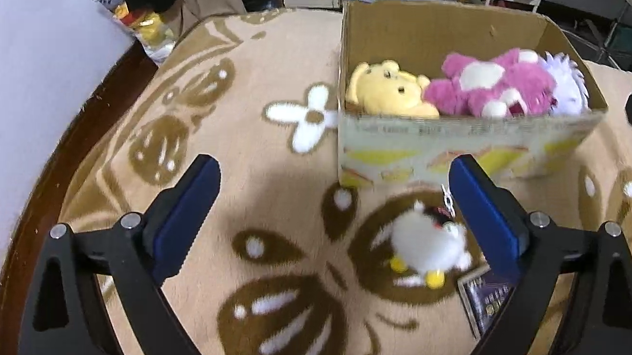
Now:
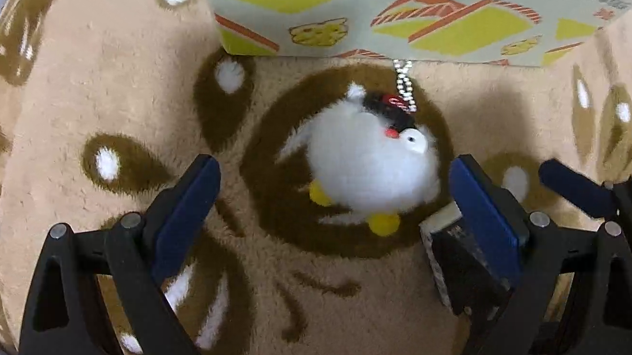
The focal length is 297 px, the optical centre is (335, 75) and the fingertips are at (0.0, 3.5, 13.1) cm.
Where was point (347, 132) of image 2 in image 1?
[413, 228]
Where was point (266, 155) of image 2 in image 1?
[364, 244]
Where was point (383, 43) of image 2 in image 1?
[433, 176]
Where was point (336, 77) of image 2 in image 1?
[407, 197]
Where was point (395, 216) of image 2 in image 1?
[441, 275]
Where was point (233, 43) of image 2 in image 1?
[347, 180]
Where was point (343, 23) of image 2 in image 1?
[410, 168]
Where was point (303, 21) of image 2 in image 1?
[388, 169]
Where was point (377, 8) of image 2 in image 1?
[429, 160]
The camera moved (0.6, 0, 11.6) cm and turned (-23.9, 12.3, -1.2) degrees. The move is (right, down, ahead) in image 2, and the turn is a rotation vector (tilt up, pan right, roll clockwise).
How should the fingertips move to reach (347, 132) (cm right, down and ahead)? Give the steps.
In image 1: (413, 228)
Lens distortion: too large to triangulate
Depth by eye ≈ 12.5 cm
Right of the camera = (x - centre x) × depth / focal length = (347 - 335) × 12.5 / 297 = 0.5 cm
Down from the camera = (y - centre y) × depth / focal length = (132 - 75) × 12.5 / 297 = 2.4 cm
Offset = (right, down, depth) - fingertips = (0.5, 2.4, 12.5) - (0.0, 3.5, 13.1) = (0.5, -1.1, -0.6) cm
Between the fingers? maybe
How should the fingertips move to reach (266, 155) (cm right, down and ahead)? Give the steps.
In image 1: (364, 244)
Lens distortion: too large to triangulate
Depth by eye ≈ 14.7 cm
Right of the camera ≈ -3.6 cm
Down from the camera ≈ 4.2 cm
Offset = (right, down, depth) - fingertips = (-3.6, 4.2, 14.7) - (0.0, 3.5, 13.1) = (-3.6, 0.7, 1.6) cm
Between the fingers? maybe
